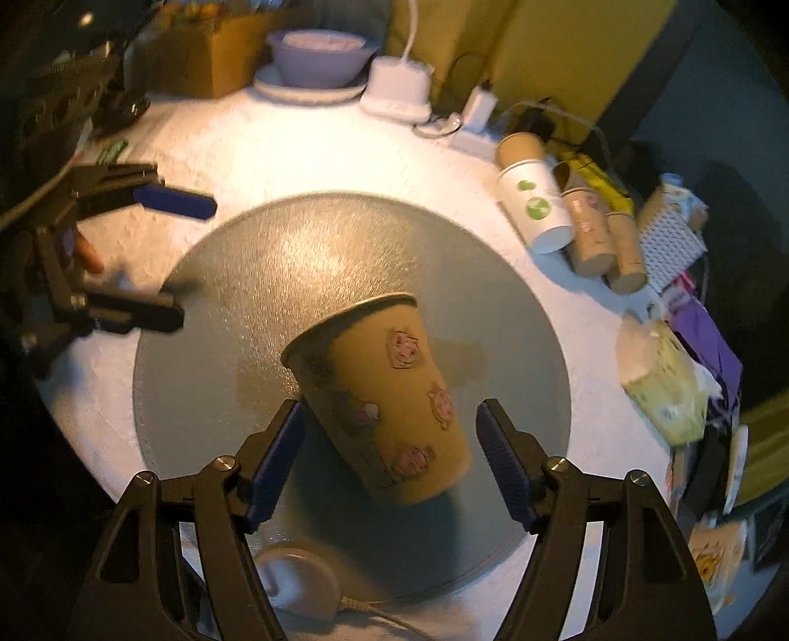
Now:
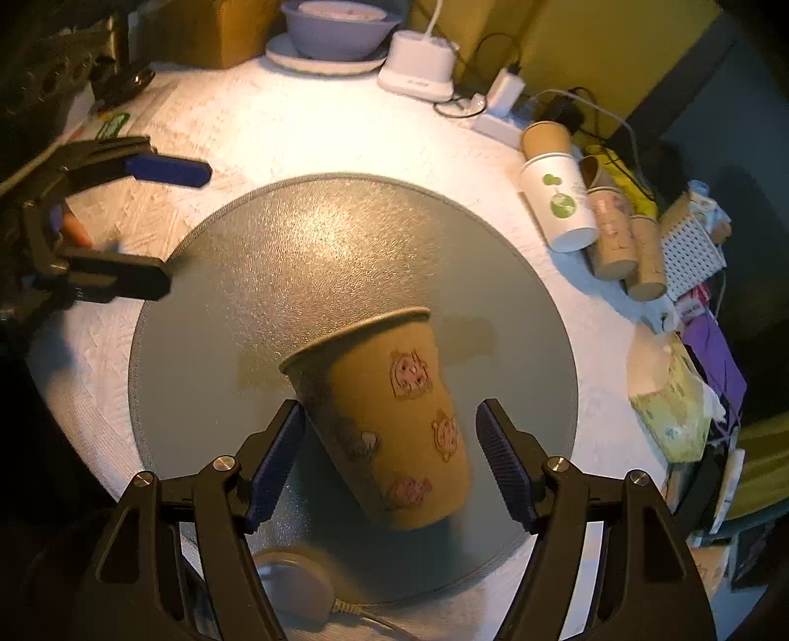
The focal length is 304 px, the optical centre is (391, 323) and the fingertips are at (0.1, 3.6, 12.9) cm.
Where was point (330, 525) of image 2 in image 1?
[334, 517]
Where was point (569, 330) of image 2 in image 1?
[555, 324]
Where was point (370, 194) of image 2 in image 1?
[357, 209]
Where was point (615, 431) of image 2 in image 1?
[610, 417]
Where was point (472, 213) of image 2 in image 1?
[453, 222]
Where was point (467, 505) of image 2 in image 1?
[469, 482]
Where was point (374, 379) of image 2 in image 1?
[371, 351]
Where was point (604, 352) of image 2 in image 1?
[591, 343]
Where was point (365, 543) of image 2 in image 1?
[370, 533]
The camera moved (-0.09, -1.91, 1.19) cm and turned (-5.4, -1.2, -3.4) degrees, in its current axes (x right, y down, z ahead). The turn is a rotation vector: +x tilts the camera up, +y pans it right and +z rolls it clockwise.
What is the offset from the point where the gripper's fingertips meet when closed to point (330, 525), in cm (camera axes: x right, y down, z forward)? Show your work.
In image 1: (334, 517)
Lens distortion: too large to triangulate
Depth by eye ≈ 13.4 cm
Right of the camera ≈ -3.3 cm
Down from the camera ≈ 10.9 cm
Offset = (right, down, depth) − fingertips = (-3.3, 10.9, 13.4) − (0.1, 3.6, 12.9) = (-3.4, 7.3, 0.5) cm
Would closing now pinch that exact spot? no
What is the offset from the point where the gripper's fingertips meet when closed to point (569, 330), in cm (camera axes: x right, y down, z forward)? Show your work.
In image 1: (555, 324)
Lens distortion: noticeable, but triangulation still works here
With the camera's turn undone = (555, 324) rotated by (5.4, 1.2, 3.4) degrees = (564, 305)
Shift in y = 305 − 330 = -25 px
Pixels from centre = 305 − 323 = -18 px
Depth = (focal length × move down − pixels from centre × move ahead) ÷ shift = (304 × (-1.91) − (-18) × 1.19) ÷ (-25) = (-580.64 − (-21.42)) ÷ (-25) = -559.22 ÷ (-25) = 22.4 cm
Right of the camera ≈ 15.0 cm
Down from the camera ≈ 0.6 cm
Offset = (right, down, depth) − fingertips = (15.0, 0.6, 22.4) − (0.1, 3.6, 12.9) = (14.9, -3.0, 9.5) cm
Would closing now pinch that exact spot? no
